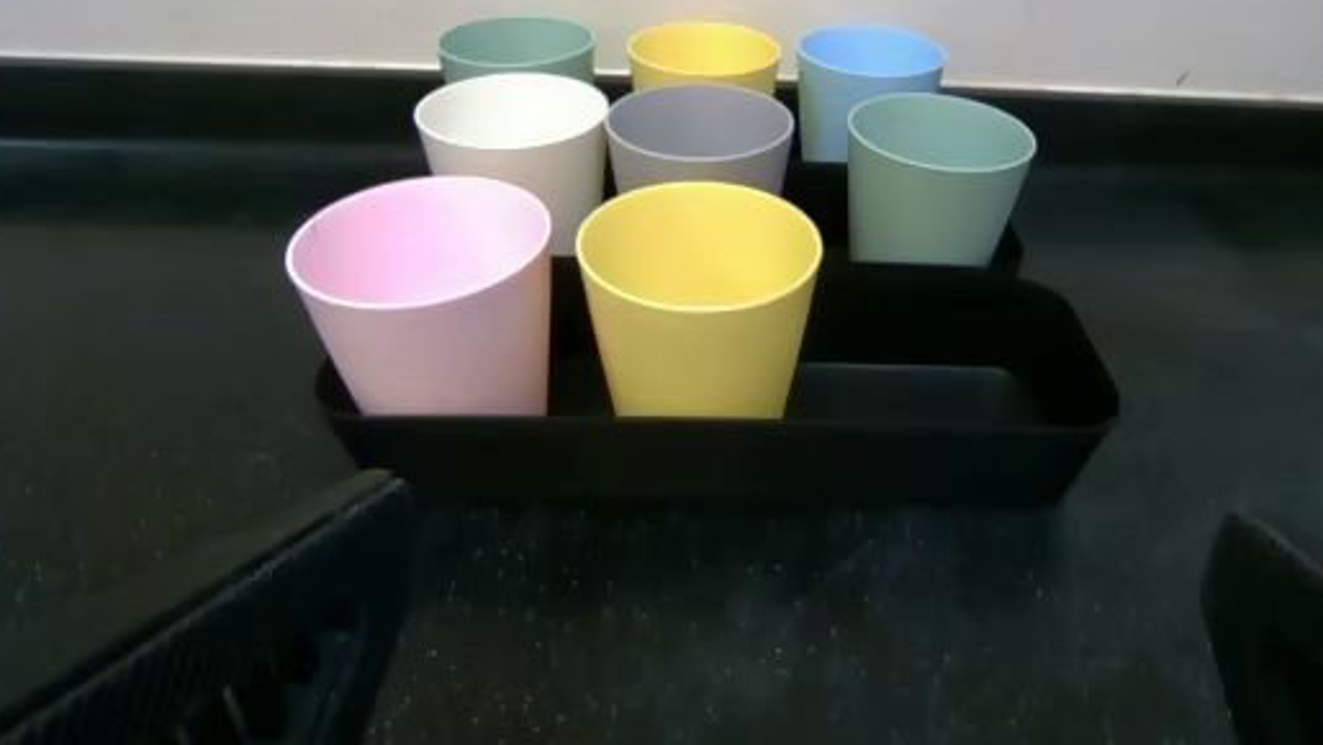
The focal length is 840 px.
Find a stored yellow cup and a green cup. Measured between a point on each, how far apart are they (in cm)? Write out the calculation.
Stored yellow cup: pixel (697, 253), depth ≈ 29.1 cm
Green cup: pixel (926, 170), depth ≈ 31.0 cm
Difference across the image ≈ 8.9 cm
Depth difference = 31.0 - 29.1 = 1.9 cm
Total distance = √(difference across the image² + depth difference²) = √(8.9² + 1.9²) = 9.1 cm
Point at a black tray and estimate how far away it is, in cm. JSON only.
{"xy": [954, 394], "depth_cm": 33.5}
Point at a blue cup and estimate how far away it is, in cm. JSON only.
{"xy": [897, 52], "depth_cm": 43.5}
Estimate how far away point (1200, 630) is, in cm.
25.1
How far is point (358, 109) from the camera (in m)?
0.464
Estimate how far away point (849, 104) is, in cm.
39.5
